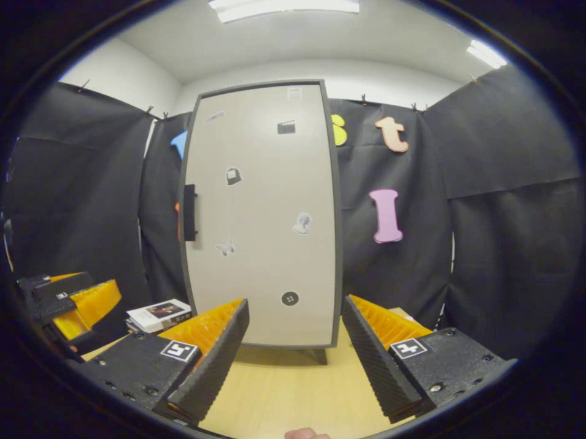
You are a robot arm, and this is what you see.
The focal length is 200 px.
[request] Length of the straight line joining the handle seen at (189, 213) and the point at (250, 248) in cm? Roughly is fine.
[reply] 19 centimetres.
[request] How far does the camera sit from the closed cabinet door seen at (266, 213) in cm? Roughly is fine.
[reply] 44 centimetres.
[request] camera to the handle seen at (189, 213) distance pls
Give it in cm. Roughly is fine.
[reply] 45 centimetres.
